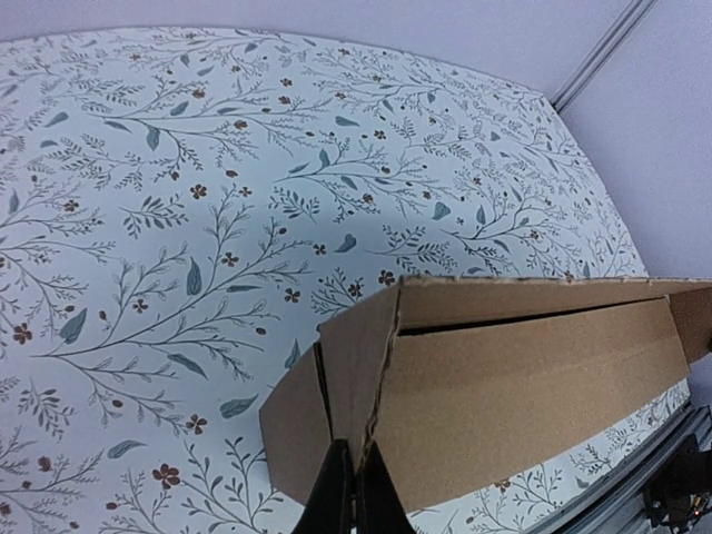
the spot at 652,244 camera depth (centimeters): 58.5
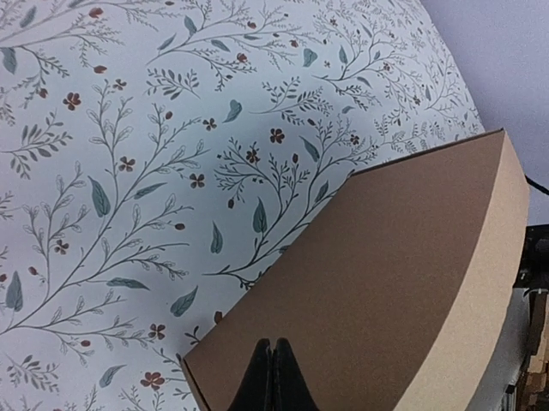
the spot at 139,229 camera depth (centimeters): 21.9
